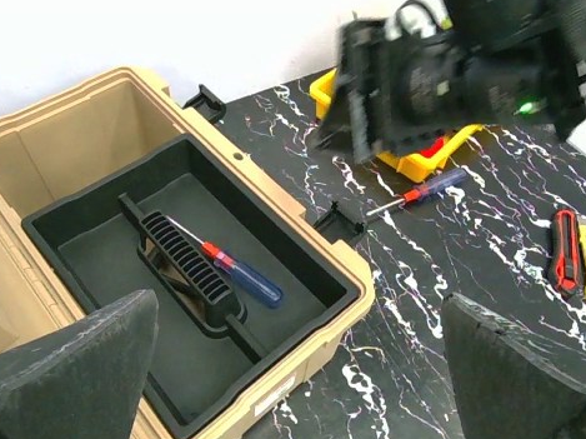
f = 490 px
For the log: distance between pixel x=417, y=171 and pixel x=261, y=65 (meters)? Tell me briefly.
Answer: The distance of pixel x=417, y=171 from pixel x=261, y=65 is about 0.328 m.
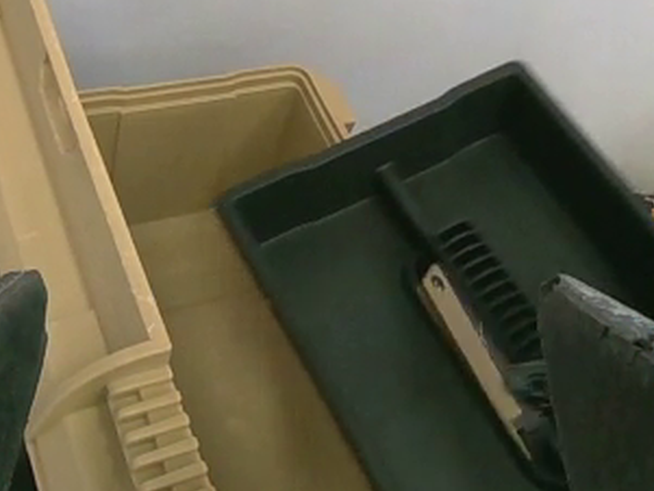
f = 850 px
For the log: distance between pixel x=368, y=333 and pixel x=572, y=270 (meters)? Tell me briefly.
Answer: The distance of pixel x=368, y=333 from pixel x=572, y=270 is about 0.120 m.
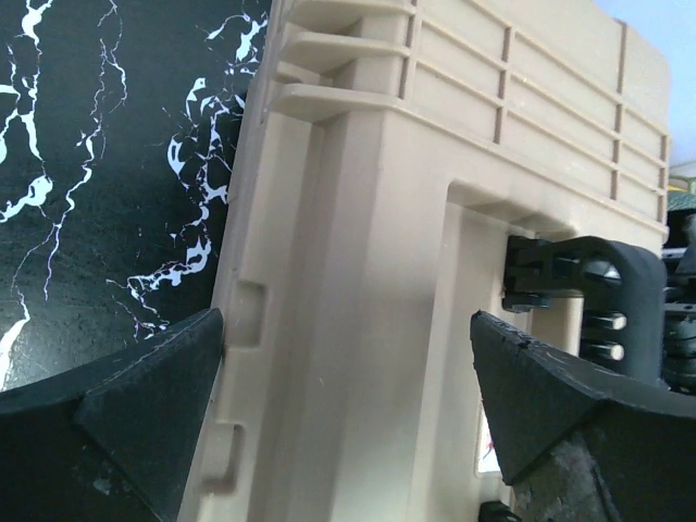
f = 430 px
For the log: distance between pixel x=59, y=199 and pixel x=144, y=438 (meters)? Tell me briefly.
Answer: The distance of pixel x=59, y=199 from pixel x=144, y=438 is about 0.246 m.
